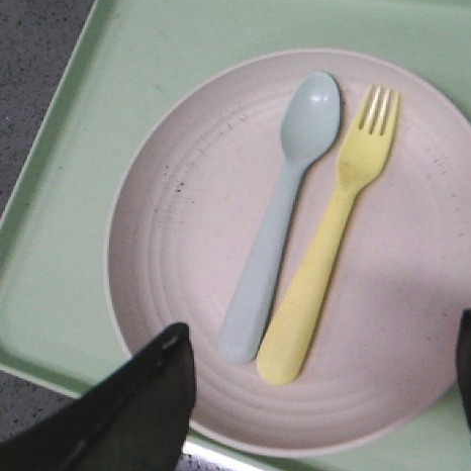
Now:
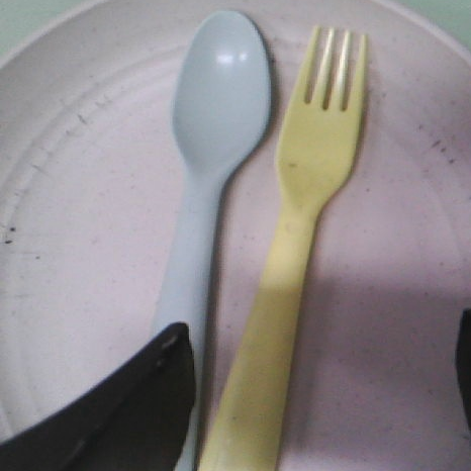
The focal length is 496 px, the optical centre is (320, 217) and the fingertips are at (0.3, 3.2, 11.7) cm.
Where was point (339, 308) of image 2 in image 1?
[362, 252]
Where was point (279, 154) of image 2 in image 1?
[339, 156]
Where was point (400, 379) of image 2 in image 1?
[394, 300]
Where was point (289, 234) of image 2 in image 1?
[337, 203]
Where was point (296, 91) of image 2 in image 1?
[354, 121]
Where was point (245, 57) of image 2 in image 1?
[327, 98]
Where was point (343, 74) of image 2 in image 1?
[383, 113]
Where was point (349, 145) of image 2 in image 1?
[382, 156]
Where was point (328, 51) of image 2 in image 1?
[376, 99]
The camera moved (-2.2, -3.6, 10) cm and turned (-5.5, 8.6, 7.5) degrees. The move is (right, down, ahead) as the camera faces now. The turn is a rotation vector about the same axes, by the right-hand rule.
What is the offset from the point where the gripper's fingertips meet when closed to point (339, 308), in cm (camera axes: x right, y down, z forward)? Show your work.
Same point in image 1: (362, 252)
Lens distortion: small
With the camera's turn undone = (362, 252) rotated by (5.5, -8.6, -7.5) degrees = (289, 203)
Disparity in y = 203 − 308 = -105 px
Pixels from centre = 203 − 217 = -14 px
Depth = (focal length × move down − pixels from centre × move ahead) / disparity = (496 × (-3.6) − (-14) × 10) / (-105) = (-1785.6 − (-140)) / (-105) = -1645.6 / (-105) = 15.7 cm
Right of the camera = (x − centre x) × depth / focal length = (339 − 320) × 15.7 / 496 = 0.6 cm
Down from the camera = (y − centre y) × depth / focal length = (308 − 217) × 15.7 / 496 = 2.9 cm
From the fingertips = (right, down, depth) − fingertips = (0.6, 2.9, 15.7) − (0.3, 3.2, 11.7) = (0.3, -0.3, 4.0) cm
Would the fingertips close on that exact spot? no
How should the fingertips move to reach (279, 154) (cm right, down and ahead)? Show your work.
Same point in image 1: (339, 156)
Lens distortion: small
With the camera's turn undone = (339, 156) rotated by (5.5, -8.6, -7.5) degrees = (253, 109)
Disparity in y = 109 − 154 = -45 px
Pixels from centre = 109 − 217 = -108 px
Depth = (focal length × move down − pixels from centre × move ahead) / disparity = (496 × (-3.6) − (-108) × 10) / (-45) = (-1785.6 − (-1080)) / (-45) = -705.6 / (-45) = 15.7 cm
Right of the camera = (x − centre x) × depth / focal length = (279 − 320) × 15.7 / 496 = -1.3 cm
Down from the camera = (y − centre y) × depth / focal length = (154 − 217) × 15.7 / 496 = -2.0 cm
From the fingertips = (right, down, depth) − fingertips = (-1.3, -2.0, 15.7) − (0.3, 3.2, 11.7) = (-1.6, -5.2, 4.0) cm
Would the fingertips close on that exact spot? no
